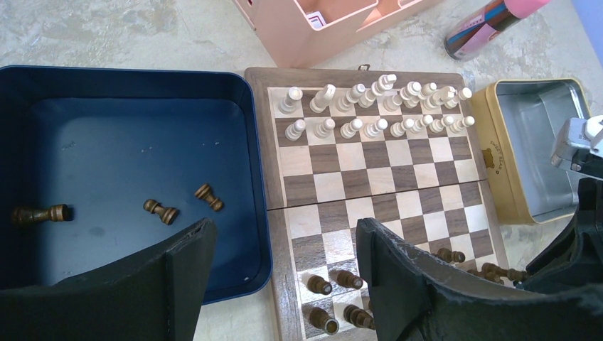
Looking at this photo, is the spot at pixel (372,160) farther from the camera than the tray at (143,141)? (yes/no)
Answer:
yes
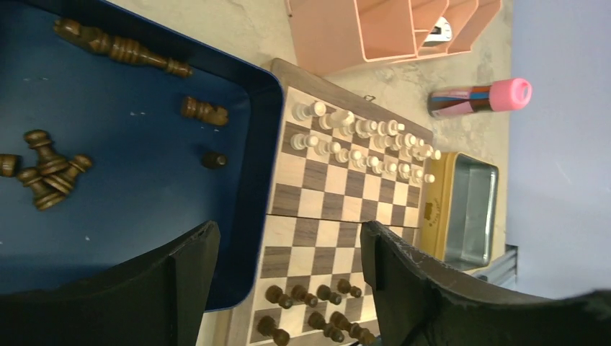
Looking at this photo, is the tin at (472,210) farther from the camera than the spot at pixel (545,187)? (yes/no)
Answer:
no
